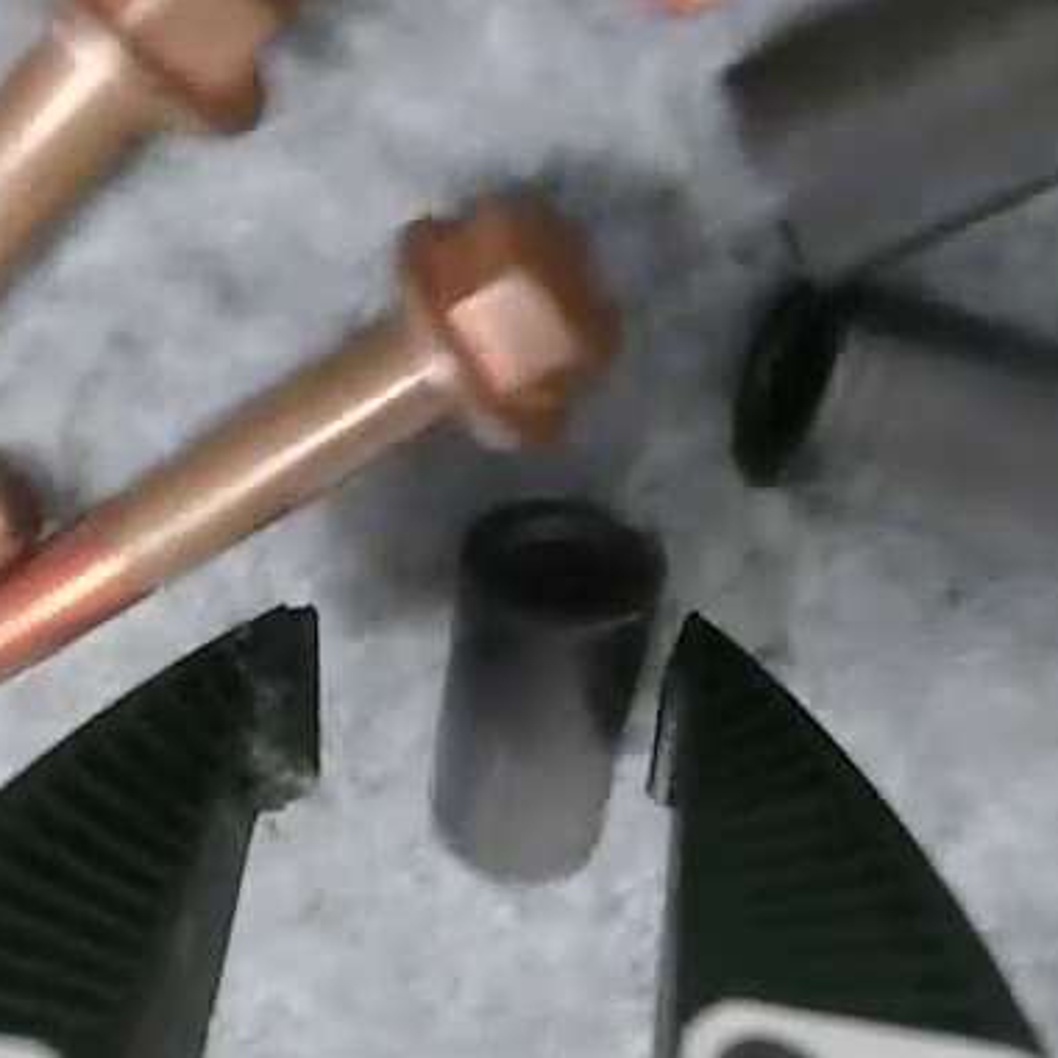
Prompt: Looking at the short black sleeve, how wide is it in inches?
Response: 0.7 inches

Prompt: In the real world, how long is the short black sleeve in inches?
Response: 1.5 inches

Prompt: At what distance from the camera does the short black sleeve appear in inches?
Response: 4.4 inches

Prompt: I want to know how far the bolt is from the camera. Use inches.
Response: 4.1 inches

